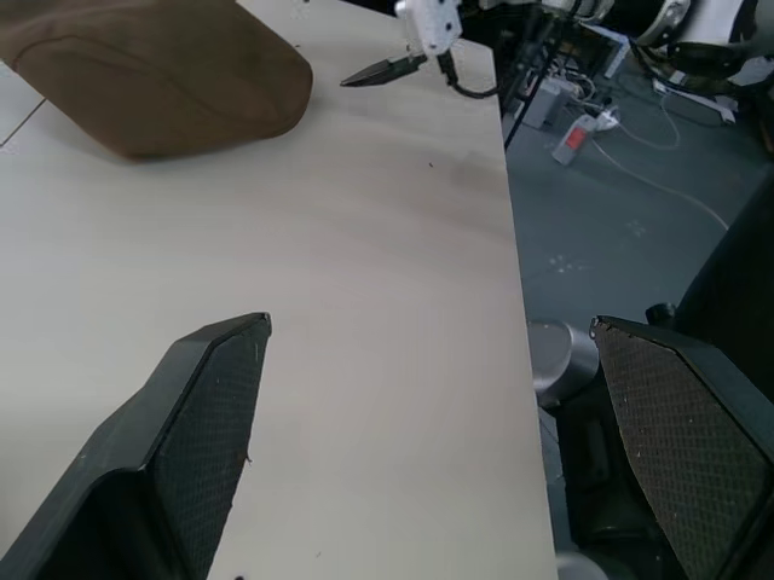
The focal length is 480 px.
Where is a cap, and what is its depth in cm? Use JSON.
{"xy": [146, 74], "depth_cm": 32.1}
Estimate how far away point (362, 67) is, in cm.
51.2
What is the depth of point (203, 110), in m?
0.353
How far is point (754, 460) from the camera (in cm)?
6.0
